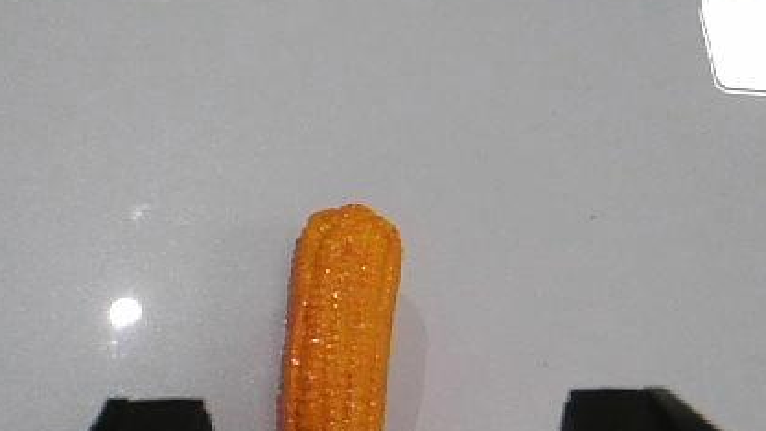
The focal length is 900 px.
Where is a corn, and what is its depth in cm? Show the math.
Pixel: (345, 275)
Edge pixels: (284, 369), (385, 381)
Size in the image = sqrt((385 - 284)**2 + (381 - 369)**2) = 102 px
True size ~ 3.8 cm
Distance = focal length * true size / size in the image = 900 * 3.8 / 102 = 33.5 cm
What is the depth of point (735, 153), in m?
0.469
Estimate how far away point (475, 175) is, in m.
0.452
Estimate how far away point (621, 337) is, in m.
0.401
